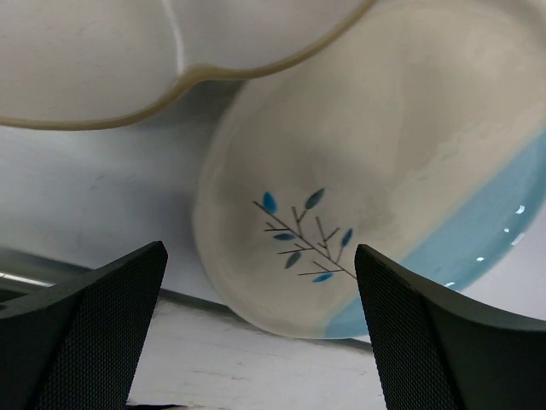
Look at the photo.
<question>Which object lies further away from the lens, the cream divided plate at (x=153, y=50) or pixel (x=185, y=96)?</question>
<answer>Pixel (x=185, y=96)</answer>
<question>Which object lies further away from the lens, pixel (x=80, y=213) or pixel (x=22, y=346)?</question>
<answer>Pixel (x=80, y=213)</answer>
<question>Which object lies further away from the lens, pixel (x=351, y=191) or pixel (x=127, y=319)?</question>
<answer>Pixel (x=351, y=191)</answer>
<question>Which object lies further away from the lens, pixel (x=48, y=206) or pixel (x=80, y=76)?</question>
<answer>Pixel (x=48, y=206)</answer>
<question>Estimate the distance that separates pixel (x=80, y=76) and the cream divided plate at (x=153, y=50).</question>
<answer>22 mm</answer>
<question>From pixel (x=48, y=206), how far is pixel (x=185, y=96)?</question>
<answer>77 mm</answer>
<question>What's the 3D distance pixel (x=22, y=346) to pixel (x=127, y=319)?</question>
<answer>47 mm</answer>
